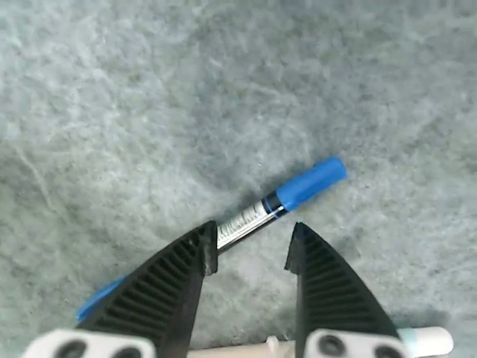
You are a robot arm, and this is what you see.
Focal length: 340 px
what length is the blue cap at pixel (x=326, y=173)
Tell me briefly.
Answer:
The length of the blue cap at pixel (x=326, y=173) is about 26 millimeters.
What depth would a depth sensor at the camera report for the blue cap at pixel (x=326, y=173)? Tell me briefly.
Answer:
The camera sees the blue cap at pixel (x=326, y=173) at a depth of 122 millimeters.
